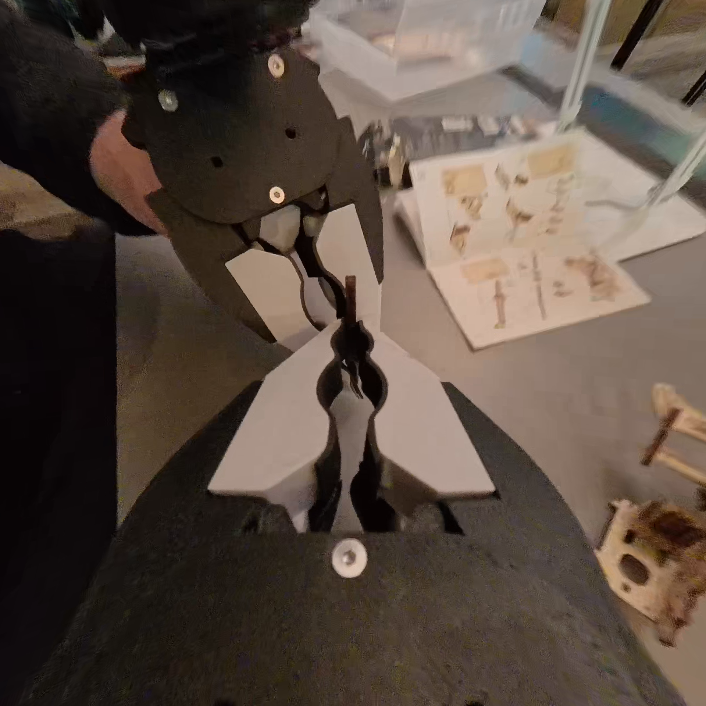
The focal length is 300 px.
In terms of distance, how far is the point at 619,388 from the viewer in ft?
0.705

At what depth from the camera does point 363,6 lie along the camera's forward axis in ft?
1.569

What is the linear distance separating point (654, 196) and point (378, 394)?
38.1 centimetres

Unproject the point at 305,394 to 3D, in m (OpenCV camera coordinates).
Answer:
(-0.014, 0.012, 0.090)

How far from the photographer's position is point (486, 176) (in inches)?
10.35

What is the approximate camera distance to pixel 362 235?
14.2 cm

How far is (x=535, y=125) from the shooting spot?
417mm

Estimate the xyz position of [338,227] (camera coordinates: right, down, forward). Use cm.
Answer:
(-0.7, -5.8, 13.7)

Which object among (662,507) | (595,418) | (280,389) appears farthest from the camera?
(595,418)

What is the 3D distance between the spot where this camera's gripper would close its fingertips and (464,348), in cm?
11.8

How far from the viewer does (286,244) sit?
147 millimetres

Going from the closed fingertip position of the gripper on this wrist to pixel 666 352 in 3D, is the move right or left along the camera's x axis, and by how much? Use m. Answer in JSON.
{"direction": "right", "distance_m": 0.243}

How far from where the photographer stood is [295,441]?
0.245ft

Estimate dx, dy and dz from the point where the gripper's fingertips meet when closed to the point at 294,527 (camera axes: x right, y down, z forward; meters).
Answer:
(-0.012, 0.048, -0.096)

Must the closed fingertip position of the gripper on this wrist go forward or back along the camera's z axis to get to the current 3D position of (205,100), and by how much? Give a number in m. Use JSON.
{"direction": "back", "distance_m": 0.048}

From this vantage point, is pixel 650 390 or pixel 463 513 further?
pixel 650 390

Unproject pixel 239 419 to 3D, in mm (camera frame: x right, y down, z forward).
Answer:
(-31, 18, 81)

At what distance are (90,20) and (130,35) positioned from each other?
0.865 metres

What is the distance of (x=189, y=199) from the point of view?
0.361ft

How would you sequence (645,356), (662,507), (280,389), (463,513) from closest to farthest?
(463,513) < (280,389) < (662,507) < (645,356)

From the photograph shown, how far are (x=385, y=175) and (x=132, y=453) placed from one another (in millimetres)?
333

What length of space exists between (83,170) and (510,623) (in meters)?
0.247

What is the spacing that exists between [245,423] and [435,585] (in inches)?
2.21

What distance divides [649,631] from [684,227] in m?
0.360

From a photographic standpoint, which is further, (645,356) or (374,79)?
(374,79)

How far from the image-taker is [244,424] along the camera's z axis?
0.258 feet

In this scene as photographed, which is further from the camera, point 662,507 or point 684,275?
point 684,275
